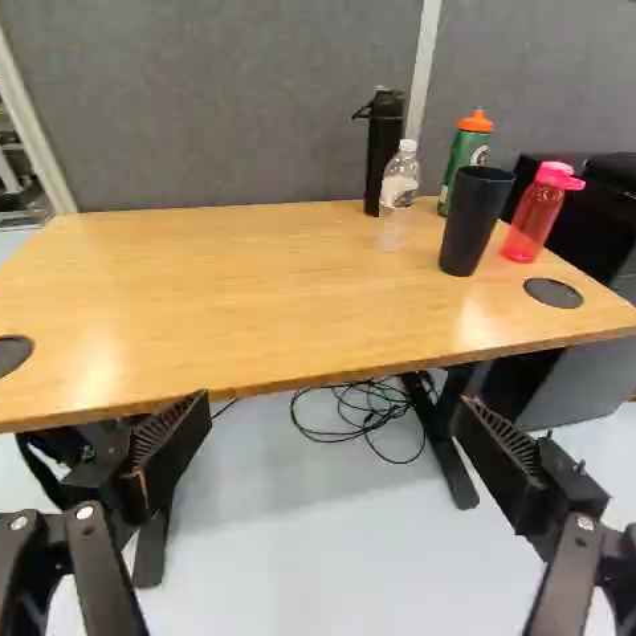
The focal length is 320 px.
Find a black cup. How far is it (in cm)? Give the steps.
Location: (481, 186)
Endpoints: (447, 212), (493, 227)
Apparent size = √((493 − 447)² + (227 − 212)²) = 48 px
Actual size ≈ 7.5 cm
Depth = focal length × actual size / apparent size = 320 × 7.5 / 48 = 50.0 cm
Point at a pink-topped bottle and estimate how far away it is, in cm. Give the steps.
Location: (539, 206)
Endpoints: (521, 200), (553, 222)
Apparent size = √((553 − 521)² + (222 − 200)²) = 39 px
Actual size ≈ 6.7 cm
Depth = focal length × actual size / apparent size = 320 × 6.7 / 39 = 55.0 cm
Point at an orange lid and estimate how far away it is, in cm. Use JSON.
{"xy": [475, 122], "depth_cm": 63.9}
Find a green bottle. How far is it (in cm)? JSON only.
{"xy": [469, 151], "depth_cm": 66.8}
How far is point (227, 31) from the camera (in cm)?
61.5
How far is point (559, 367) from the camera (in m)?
0.880
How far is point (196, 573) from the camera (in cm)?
78.6
